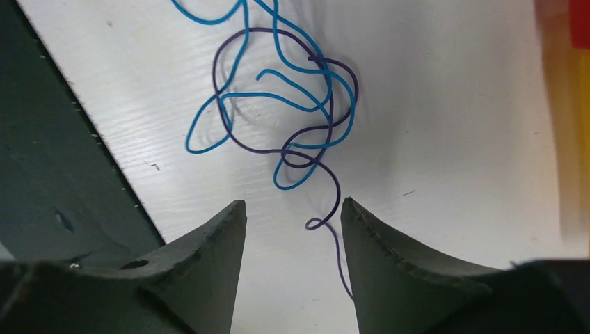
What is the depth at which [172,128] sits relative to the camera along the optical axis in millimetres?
174

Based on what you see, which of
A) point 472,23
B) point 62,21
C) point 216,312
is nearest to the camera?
point 216,312

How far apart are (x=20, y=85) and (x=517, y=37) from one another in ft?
0.864

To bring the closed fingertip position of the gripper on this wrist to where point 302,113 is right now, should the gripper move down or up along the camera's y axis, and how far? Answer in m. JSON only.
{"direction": "up", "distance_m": 0.048}

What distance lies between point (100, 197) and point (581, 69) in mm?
281

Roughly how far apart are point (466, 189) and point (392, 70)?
0.082 meters

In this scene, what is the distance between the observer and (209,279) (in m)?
0.083

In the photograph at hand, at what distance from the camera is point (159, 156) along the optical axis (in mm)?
183

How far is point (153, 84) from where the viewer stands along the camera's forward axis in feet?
0.536

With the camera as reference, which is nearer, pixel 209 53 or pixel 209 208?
pixel 209 53

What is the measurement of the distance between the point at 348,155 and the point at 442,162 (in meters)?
0.052

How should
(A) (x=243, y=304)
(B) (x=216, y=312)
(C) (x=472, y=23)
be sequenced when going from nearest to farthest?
(B) (x=216, y=312), (C) (x=472, y=23), (A) (x=243, y=304)

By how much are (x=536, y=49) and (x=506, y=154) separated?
0.171 feet

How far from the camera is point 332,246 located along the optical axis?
198 millimetres

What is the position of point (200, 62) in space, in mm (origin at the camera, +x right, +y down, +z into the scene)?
(-48, -55, 155)

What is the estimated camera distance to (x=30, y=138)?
18.9 centimetres

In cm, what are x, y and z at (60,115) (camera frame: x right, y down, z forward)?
(-14.0, -3.2, 17.9)

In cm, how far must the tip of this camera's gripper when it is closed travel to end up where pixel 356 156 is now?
4.8

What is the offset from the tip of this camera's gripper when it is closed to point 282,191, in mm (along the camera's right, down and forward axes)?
(-5, -4, 34)

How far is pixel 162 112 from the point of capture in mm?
170

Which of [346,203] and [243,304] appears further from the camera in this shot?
[243,304]

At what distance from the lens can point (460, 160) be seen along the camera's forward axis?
16.2 centimetres

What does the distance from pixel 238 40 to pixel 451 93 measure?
0.109 meters

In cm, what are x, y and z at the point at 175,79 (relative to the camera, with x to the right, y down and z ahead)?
(-6.3, -4.8, 16.0)

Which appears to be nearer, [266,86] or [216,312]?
[216,312]

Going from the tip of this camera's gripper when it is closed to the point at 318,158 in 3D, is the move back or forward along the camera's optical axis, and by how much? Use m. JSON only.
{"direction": "forward", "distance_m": 0.022}

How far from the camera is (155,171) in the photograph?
18.9 centimetres
